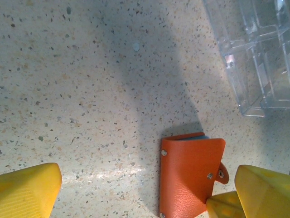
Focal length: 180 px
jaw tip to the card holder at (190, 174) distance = 13 cm.
